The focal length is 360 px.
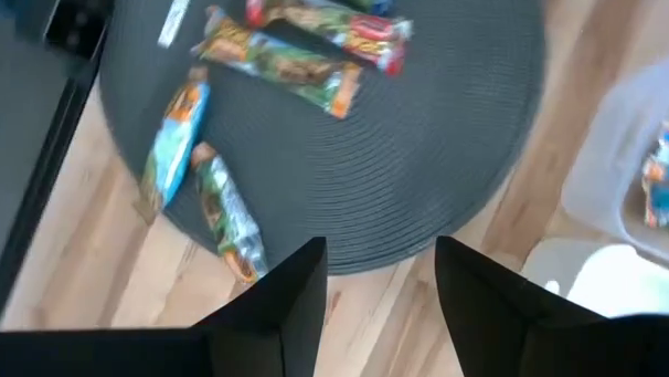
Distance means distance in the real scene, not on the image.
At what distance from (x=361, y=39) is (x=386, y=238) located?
159 millimetres

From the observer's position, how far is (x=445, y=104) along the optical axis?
11.42 inches

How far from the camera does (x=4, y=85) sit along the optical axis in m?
0.306

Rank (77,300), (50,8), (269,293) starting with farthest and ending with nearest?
1. (77,300)
2. (50,8)
3. (269,293)

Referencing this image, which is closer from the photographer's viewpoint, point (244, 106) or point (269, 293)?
point (269, 293)

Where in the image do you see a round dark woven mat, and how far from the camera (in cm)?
(429, 145), 29.2 cm

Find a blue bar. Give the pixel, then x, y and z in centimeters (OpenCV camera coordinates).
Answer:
(172, 138), at (-12.2, -3.7, 27.2)

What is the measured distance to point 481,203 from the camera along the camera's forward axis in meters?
0.291

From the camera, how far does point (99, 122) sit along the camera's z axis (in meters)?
0.300

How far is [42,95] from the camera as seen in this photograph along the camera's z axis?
303 mm

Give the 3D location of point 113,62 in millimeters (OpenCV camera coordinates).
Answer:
(-181, -103, 296)

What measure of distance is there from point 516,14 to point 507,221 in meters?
0.168

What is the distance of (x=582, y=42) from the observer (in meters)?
0.283

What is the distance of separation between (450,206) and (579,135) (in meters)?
0.119

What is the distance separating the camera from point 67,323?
305 millimetres

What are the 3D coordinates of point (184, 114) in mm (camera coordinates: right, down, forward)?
(-114, -57, 276)

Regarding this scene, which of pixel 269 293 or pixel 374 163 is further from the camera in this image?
pixel 374 163

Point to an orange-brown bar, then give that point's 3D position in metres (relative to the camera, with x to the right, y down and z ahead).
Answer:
(284, 64), at (-0.039, -0.096, 0.279)

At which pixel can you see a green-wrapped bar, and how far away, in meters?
(227, 220), 0.280 meters

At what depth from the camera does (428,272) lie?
295 millimetres

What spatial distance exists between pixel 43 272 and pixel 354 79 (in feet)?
0.990
